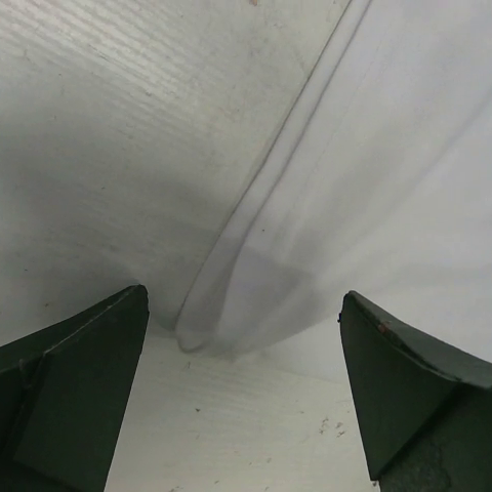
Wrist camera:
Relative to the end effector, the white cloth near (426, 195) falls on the right.
